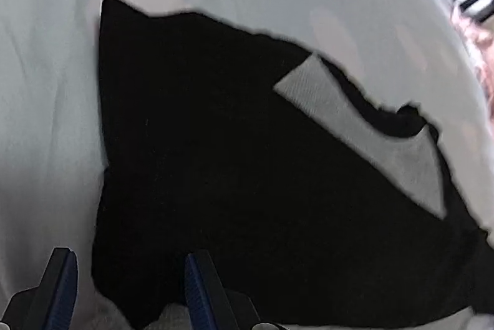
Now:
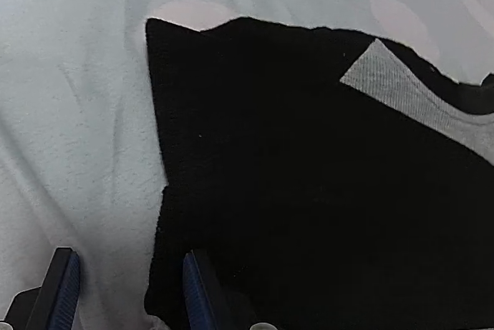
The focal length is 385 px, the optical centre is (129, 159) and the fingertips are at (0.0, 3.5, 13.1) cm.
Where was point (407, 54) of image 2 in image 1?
[338, 73]
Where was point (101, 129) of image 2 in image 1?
[43, 100]
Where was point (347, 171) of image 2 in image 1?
[271, 180]
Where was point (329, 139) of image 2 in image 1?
[258, 146]
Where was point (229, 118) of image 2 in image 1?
[169, 112]
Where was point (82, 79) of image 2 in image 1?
[28, 45]
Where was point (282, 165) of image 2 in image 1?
[214, 167]
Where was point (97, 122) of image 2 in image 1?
[39, 93]
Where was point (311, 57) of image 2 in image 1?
[252, 61]
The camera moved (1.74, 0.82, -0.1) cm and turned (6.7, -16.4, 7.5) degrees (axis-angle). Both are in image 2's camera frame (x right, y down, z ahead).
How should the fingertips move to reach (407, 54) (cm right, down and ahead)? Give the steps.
Match in image 1: (338, 73)
Lens distortion: too large to triangulate
Depth ≈ 16.9 cm
Right of the camera ≈ 15.6 cm
Down from the camera ≈ -5.9 cm
From the fingertips = (right, down, depth) - fingertips = (15.6, -5.9, 16.9) - (0.0, 3.5, 13.1) = (15.6, -9.4, 3.8) cm
Between the fingers? no
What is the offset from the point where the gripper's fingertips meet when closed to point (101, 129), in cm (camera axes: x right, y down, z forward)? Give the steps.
Match in image 1: (43, 100)
Lens distortion: small
With the camera's turn undone = (43, 100) rotated by (-6.7, 16.4, -7.5) degrees = (151, 151)
Shift in x = 151 - 101 = 50 px
Pixels from centre = 151 - 129 = 22 px
Depth = (focal length × move right - pixels from centre × move ahead) / shift = (385 × 1.74 - 22 × (-0.1)) / 50 = (669.9 - (-2.2)) / 50 = 672.1 / 50 = 13.4 cm
Right of the camera = (x - centre x) × depth / focal length = (101 - 129) × 13.4 / 385 = -1.0 cm
Down from the camera = (y - centre y) × depth / focal length = (129 - 159) × 13.4 / 385 = -1.0 cm
From the fingertips = (right, down, depth) - fingertips = (-1.0, -1.0, 13.4) - (0.0, 3.5, 13.1) = (-1.0, -4.5, 0.3) cm
Between the fingers? no
